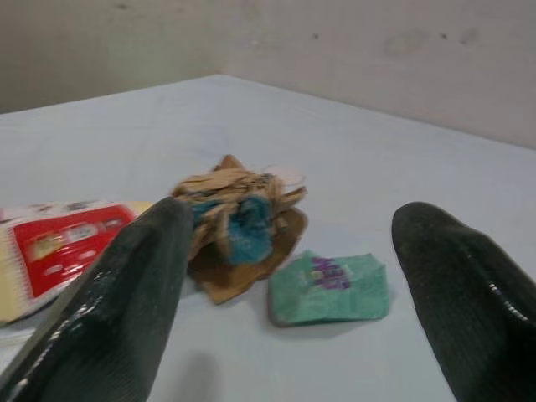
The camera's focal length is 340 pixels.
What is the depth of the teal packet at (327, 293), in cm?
24.1
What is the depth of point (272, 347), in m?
0.20
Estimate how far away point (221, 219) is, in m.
0.21
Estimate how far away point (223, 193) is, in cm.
22.7
